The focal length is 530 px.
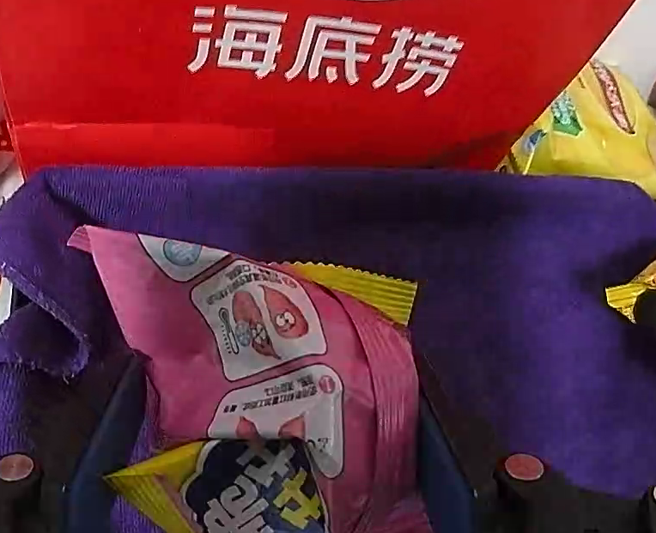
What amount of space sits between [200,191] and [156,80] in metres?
0.047

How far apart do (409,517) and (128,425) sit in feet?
0.202

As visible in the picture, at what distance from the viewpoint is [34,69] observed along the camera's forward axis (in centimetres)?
14.2

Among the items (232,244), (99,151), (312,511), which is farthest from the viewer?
(232,244)

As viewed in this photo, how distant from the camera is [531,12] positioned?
16.2 cm

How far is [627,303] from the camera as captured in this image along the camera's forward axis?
0.213 metres

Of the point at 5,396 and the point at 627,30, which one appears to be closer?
the point at 5,396

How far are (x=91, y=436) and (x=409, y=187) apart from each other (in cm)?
17.3

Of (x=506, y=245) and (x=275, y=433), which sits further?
(x=506, y=245)

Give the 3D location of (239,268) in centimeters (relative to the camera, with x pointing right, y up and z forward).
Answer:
(-1.8, 0.0, 10.8)

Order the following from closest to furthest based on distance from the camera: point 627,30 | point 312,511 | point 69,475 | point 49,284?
point 69,475 → point 312,511 → point 49,284 → point 627,30

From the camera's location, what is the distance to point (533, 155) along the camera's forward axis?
0.264 m

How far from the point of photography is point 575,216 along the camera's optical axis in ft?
0.875

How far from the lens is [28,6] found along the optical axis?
0.121 metres

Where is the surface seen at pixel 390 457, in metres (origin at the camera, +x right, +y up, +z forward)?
(0.013, -0.038, 0.100)

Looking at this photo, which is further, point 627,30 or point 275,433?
point 627,30

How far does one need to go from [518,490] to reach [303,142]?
0.516 feet

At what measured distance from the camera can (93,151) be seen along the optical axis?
0.587 feet

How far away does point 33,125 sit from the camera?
16.3 cm

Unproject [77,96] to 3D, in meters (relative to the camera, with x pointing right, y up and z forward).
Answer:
(-0.084, 0.057, 0.158)

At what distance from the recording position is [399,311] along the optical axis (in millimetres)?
145

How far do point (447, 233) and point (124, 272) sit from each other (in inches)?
6.80

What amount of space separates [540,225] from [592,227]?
39mm
